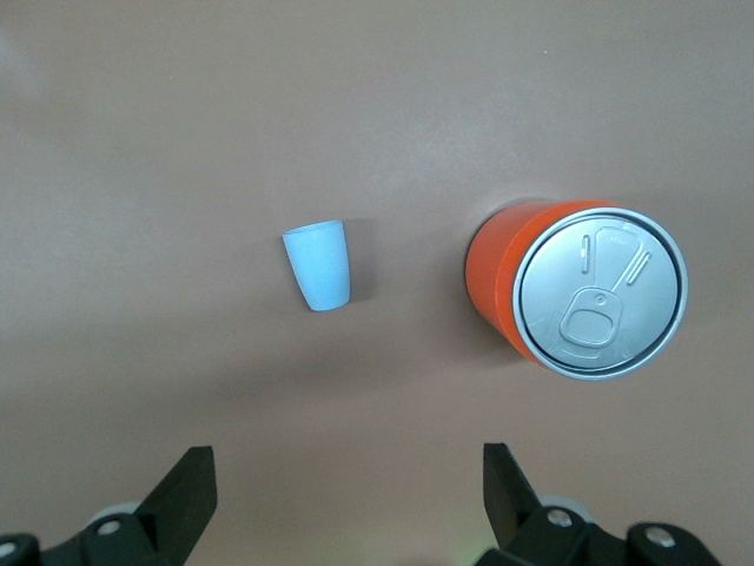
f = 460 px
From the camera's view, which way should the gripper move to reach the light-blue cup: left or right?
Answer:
Left
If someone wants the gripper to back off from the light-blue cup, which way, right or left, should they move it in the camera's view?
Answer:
Right
